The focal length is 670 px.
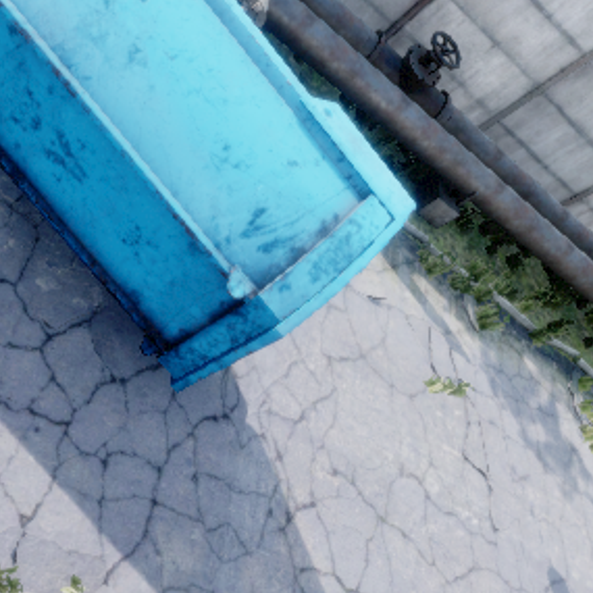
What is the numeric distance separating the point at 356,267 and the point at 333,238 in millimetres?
282

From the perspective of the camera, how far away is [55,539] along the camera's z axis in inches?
209

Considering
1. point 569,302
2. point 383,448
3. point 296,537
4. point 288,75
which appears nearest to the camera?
point 288,75

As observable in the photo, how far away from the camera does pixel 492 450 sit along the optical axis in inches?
408

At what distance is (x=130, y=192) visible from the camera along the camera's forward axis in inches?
206

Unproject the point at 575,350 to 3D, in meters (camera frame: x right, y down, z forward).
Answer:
(5.38, 1.08, 13.75)

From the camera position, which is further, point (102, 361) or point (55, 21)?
point (102, 361)

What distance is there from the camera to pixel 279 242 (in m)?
5.15

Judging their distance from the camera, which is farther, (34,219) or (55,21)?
(34,219)

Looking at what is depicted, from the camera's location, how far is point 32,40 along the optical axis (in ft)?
15.5

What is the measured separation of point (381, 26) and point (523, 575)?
31.2ft

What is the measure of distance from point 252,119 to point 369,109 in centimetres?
570

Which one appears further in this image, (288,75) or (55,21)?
(288,75)

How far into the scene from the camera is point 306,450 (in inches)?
305

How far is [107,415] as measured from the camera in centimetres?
613

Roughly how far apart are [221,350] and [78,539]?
6.61 ft

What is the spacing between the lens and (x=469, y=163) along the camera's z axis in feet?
36.9

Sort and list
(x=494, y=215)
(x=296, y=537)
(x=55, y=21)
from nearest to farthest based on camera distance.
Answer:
(x=55, y=21)
(x=296, y=537)
(x=494, y=215)

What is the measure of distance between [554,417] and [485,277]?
2.73m

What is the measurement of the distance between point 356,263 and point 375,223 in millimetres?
424

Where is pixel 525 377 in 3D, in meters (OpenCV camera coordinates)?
(3.93, 1.43, 12.17)

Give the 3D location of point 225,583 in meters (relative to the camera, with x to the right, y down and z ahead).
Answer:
(-0.70, 2.74, 6.26)

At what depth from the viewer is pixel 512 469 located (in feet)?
34.8
